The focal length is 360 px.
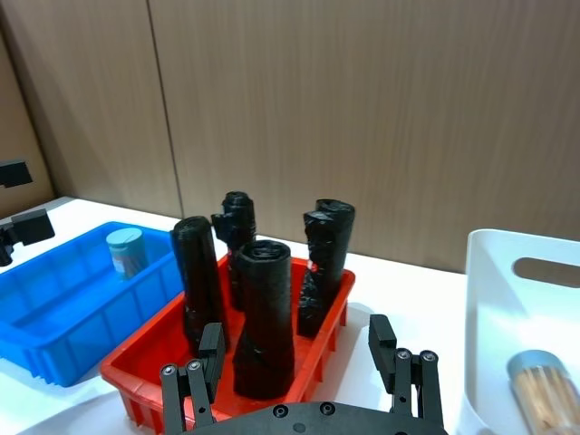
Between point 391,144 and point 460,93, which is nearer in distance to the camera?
point 460,93

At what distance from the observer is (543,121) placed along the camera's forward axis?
43.4cm

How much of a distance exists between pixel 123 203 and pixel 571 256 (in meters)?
0.83

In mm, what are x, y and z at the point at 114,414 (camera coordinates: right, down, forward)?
(-172, 195, 350)

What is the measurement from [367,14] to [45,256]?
54.9cm

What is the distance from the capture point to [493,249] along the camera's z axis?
44.1 cm

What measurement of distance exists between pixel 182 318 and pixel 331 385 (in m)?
0.18

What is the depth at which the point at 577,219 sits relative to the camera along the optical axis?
1.510ft

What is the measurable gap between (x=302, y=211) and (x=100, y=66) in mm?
489

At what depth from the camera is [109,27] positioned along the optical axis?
0.65m

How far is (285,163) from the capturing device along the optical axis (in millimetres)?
611

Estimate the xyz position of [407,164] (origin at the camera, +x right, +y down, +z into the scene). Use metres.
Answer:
(0.175, -0.079, 0.525)

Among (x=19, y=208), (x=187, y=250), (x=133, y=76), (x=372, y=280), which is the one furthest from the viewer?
(x=19, y=208)

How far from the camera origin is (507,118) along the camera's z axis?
44.9cm

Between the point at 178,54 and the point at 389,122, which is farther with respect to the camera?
the point at 178,54

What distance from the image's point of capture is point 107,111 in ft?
2.40

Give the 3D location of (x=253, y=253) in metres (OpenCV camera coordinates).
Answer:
(-0.031, 0.031, 0.314)

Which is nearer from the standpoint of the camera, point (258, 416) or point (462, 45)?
point (258, 416)

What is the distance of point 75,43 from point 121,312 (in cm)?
57.3

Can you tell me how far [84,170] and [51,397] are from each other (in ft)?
1.97

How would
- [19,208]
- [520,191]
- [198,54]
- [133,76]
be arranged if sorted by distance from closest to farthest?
[520,191] < [198,54] < [133,76] < [19,208]

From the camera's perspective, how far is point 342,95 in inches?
20.71

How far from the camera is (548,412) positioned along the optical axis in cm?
30.4
